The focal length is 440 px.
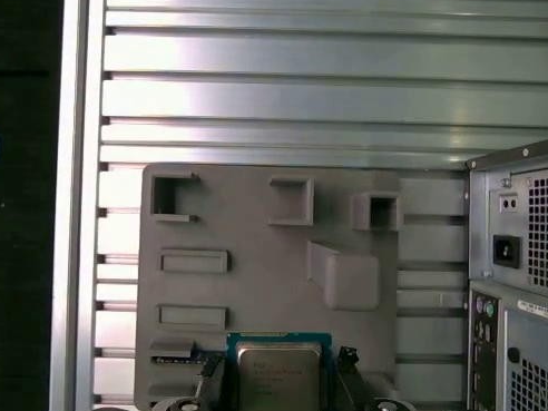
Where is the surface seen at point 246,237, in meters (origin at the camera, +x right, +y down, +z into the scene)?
(-0.023, 0.027, 0.372)

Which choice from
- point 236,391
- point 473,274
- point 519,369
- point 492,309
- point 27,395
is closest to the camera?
point 236,391

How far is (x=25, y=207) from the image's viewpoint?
1194 mm

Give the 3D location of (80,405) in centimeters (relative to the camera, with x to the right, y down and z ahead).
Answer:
(-16.7, 17.3, 37.1)

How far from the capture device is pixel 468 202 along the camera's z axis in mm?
387

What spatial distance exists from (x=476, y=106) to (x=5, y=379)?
1.336 m

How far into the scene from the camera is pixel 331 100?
0.386 m

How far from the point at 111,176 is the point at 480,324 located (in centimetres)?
33.0

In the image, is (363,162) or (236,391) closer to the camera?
(236,391)

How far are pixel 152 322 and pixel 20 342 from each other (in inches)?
41.36

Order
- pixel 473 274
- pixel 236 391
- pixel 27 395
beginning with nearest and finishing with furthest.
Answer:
1. pixel 236 391
2. pixel 473 274
3. pixel 27 395

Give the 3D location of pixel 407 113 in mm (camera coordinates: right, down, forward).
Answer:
(115, -80, 389)

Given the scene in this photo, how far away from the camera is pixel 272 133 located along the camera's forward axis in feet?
1.260

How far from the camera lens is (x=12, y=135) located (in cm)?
119.6

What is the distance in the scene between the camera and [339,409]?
13.8cm

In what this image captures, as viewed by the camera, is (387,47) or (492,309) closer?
(492,309)

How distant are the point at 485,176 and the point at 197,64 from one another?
26.4 centimetres

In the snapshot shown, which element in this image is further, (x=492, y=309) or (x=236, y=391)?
(x=492, y=309)

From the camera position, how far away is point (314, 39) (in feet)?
1.269

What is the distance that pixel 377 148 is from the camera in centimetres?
38.7

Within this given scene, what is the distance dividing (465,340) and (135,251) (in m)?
0.294

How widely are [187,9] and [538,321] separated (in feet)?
1.184

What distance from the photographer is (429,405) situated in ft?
1.261
